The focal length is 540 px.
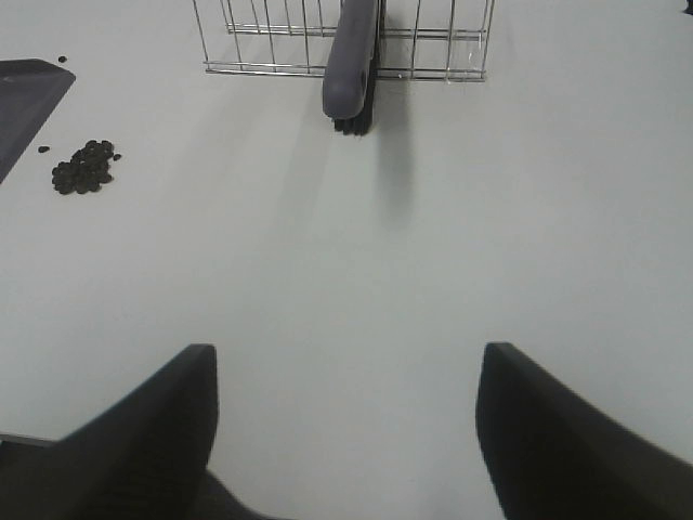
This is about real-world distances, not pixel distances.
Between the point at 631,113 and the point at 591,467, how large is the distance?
0.531 meters

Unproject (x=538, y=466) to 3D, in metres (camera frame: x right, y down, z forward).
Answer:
(0.032, 0.037, 0.090)

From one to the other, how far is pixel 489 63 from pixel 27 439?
1.738 feet

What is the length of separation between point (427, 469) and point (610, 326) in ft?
0.540

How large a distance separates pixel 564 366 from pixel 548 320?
0.117 ft

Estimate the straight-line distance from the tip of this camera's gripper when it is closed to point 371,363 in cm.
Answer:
25.3

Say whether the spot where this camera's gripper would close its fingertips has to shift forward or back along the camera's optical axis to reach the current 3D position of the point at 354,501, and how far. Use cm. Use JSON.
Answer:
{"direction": "forward", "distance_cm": 19.5}

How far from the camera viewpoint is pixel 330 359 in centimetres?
37.1

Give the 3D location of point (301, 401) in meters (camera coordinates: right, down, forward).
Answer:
(-0.029, 0.104, 0.353)

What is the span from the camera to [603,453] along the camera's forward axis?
7.6 centimetres

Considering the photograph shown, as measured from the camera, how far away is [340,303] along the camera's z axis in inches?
15.68

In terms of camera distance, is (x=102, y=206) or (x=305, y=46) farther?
(x=305, y=46)

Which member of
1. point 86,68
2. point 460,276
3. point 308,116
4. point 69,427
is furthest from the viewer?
point 86,68

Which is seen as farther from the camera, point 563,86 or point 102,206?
point 563,86

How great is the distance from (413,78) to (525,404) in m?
0.519

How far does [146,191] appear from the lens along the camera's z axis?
478 millimetres

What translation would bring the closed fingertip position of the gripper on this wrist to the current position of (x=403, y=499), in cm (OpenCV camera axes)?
(3.2, 11.8, 19.4)

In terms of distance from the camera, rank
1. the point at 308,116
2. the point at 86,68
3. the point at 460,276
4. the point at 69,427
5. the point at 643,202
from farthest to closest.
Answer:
the point at 86,68, the point at 308,116, the point at 643,202, the point at 460,276, the point at 69,427

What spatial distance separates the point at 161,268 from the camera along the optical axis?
425mm

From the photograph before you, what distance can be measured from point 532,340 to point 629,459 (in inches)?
12.43

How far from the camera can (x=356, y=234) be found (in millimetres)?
439

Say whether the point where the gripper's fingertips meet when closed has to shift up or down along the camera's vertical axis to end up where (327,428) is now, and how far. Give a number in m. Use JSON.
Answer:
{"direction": "down", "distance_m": 0.086}

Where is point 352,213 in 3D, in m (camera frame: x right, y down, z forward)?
(0.005, -0.023, 0.454)

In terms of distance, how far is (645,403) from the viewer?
34.4 centimetres

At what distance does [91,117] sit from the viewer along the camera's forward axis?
545 mm

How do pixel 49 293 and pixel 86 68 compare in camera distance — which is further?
pixel 86 68

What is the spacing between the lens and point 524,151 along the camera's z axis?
0.495 meters
